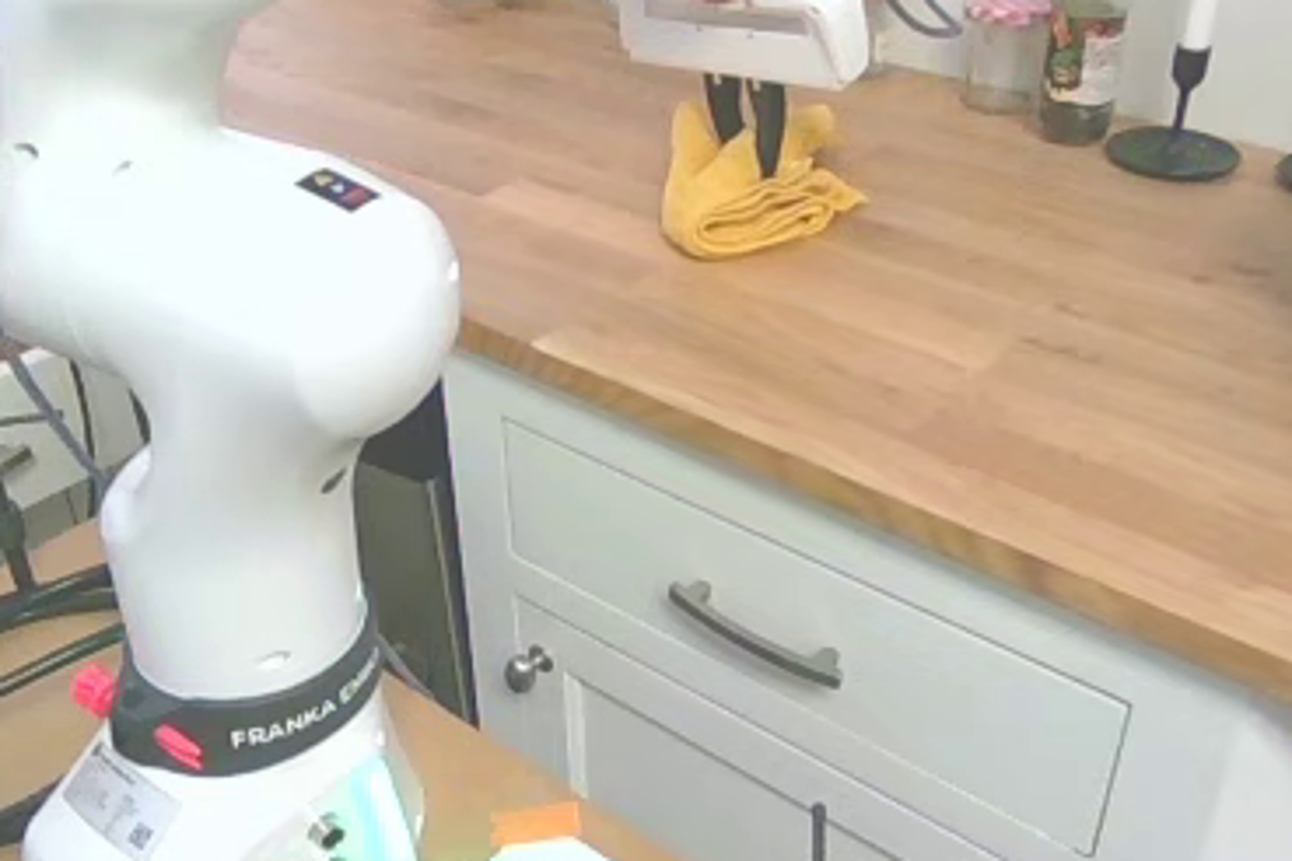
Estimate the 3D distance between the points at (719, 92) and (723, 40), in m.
0.05
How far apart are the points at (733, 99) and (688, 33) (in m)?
0.06
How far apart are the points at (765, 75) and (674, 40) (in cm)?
8.0
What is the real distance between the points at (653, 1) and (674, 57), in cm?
4.4
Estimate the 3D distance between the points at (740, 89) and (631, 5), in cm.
10.3
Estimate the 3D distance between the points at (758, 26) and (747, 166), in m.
0.13
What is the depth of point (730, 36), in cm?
99.2
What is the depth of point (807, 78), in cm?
97.1
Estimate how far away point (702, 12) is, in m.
1.00
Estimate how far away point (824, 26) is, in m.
0.93
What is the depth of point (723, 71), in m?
1.02
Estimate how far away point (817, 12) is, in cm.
92.5
